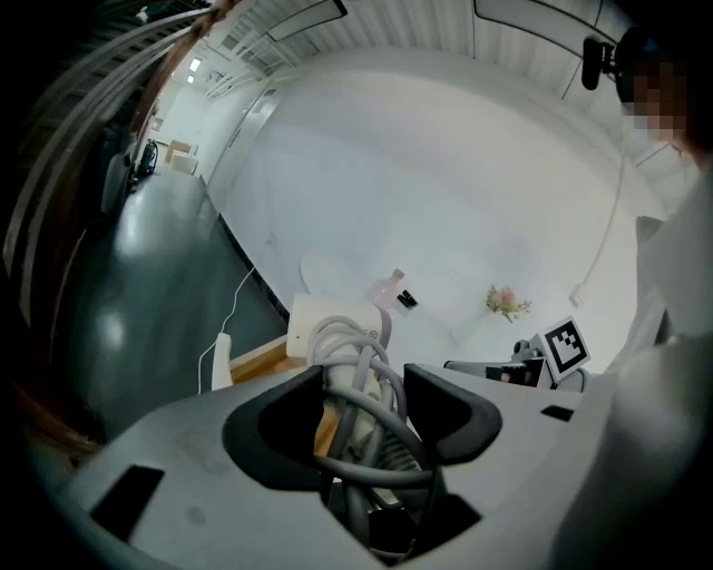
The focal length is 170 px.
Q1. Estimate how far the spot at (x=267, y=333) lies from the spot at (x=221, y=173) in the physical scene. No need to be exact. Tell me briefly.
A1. The spot at (x=221, y=173) and the spot at (x=267, y=333) sit about 248 centimeters from each other.

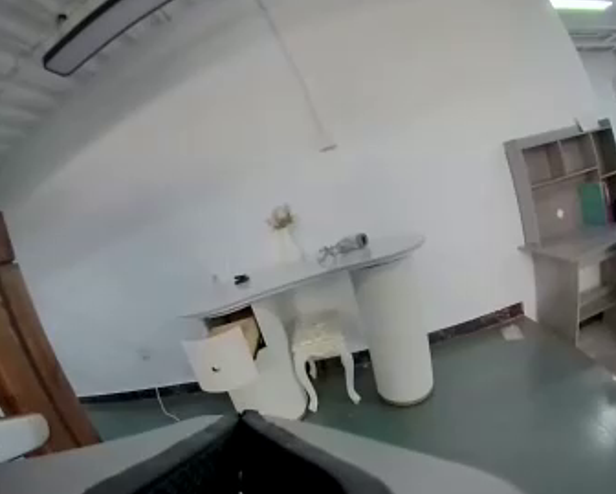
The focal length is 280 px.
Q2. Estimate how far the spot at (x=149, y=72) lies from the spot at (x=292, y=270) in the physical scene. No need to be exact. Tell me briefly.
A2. The spot at (x=292, y=270) and the spot at (x=149, y=72) sit about 164 centimeters from each other.

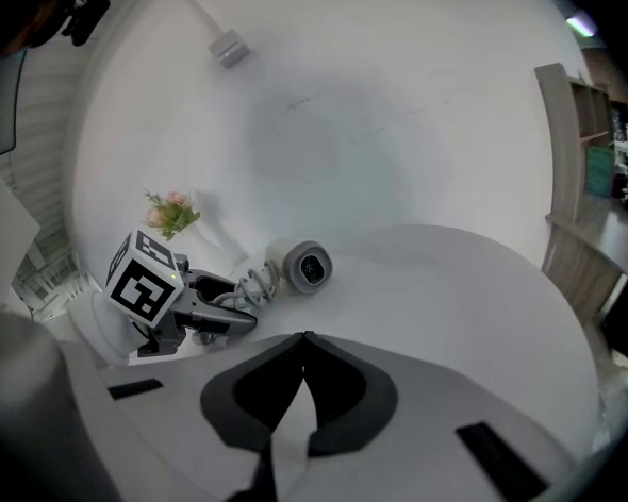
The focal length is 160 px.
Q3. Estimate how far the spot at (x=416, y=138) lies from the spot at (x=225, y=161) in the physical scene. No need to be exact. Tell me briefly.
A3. The spot at (x=225, y=161) and the spot at (x=416, y=138) sit about 52 centimeters from each other.

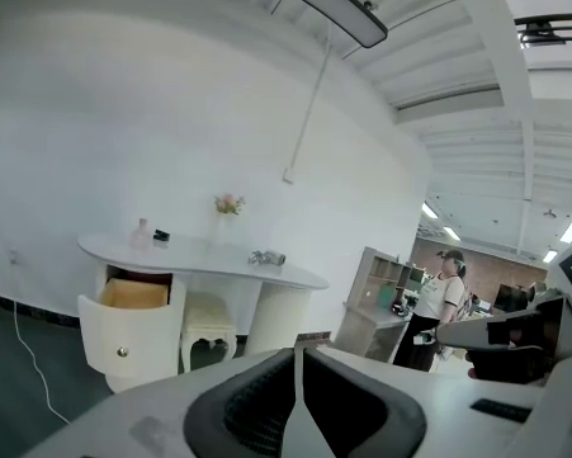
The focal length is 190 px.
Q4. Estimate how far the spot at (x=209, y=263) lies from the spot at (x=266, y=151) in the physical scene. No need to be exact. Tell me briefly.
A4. The spot at (x=266, y=151) and the spot at (x=209, y=263) sit about 85 centimeters from each other.

